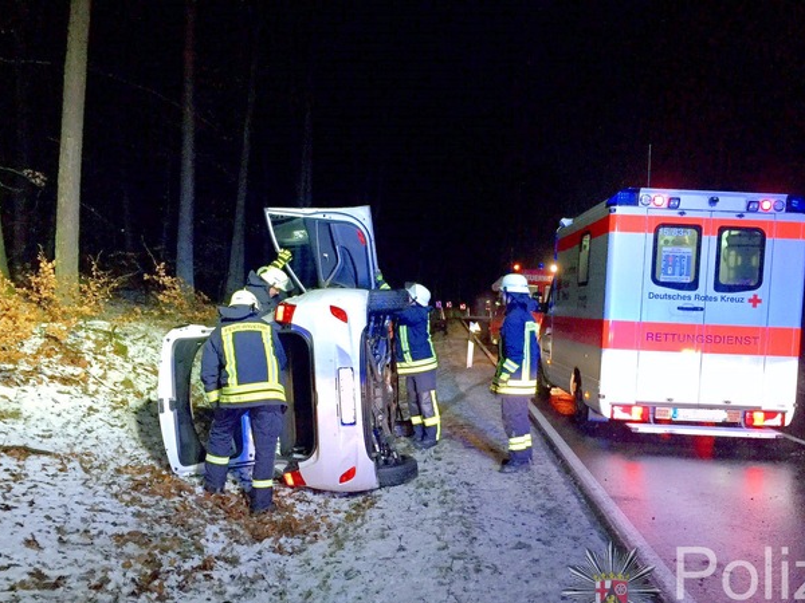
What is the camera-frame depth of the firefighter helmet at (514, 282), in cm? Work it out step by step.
Opposite edges: (498, 286), (529, 286)
Real span across the line of sight: about 34.0 cm
Apparent span = 529 - 498 = 31 px
Focal length: about 690 px
Depth = focal length * real span / apparent span = 690 * 34.0 / 31 = 756.8 cm
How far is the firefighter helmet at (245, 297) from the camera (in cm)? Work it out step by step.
Opposite edges: (230, 299), (258, 302)
Real span across the line of sight: about 24.0 cm
Apparent span = sqrt((258 - 230)^2 + (302 - 299)^2) = 28 px
Depth = focal length * real span / apparent span = 690 * 24.0 / 28 = 591.4 cm
